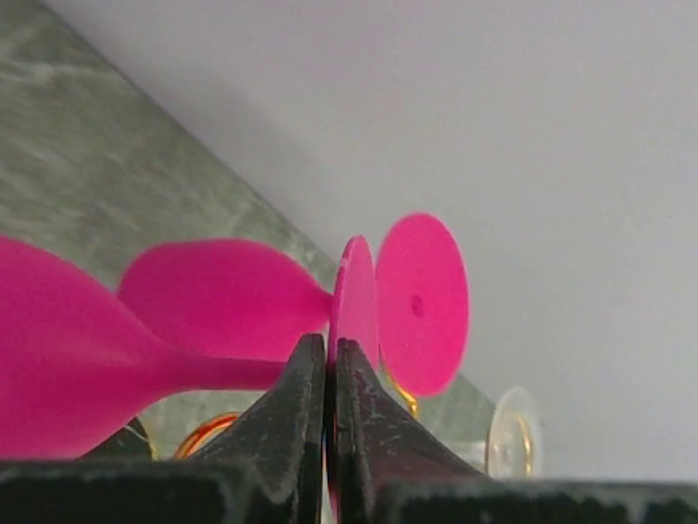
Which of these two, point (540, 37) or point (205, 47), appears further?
point (205, 47)

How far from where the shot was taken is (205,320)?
291 millimetres

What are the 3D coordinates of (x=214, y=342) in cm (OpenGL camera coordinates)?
(-6.2, -3.7, -28.8)

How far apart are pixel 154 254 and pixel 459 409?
0.644 metres

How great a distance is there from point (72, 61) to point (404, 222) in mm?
343

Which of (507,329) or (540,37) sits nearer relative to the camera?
(540,37)

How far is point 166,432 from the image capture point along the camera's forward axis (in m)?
0.505

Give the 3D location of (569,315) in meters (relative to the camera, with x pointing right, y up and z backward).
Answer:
(0.226, -0.055, -0.644)

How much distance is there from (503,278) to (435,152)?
0.190 meters

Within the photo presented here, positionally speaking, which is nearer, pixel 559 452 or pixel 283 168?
pixel 283 168

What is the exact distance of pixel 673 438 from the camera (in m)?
0.846

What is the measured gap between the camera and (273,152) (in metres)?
0.543

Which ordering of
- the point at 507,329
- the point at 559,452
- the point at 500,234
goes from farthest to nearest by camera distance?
1. the point at 559,452
2. the point at 507,329
3. the point at 500,234

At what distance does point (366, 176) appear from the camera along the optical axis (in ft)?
1.759

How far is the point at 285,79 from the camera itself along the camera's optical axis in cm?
45.8

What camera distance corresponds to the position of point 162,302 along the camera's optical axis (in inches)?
11.91

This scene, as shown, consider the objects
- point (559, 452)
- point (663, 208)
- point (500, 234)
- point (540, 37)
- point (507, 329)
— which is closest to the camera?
point (540, 37)

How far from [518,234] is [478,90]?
170mm

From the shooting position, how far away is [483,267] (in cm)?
61.2

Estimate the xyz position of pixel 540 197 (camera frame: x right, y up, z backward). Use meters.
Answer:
(0.150, 0.051, -0.492)

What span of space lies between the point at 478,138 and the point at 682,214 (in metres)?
0.159

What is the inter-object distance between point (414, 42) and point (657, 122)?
0.159m

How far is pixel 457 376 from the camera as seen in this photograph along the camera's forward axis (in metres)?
0.879
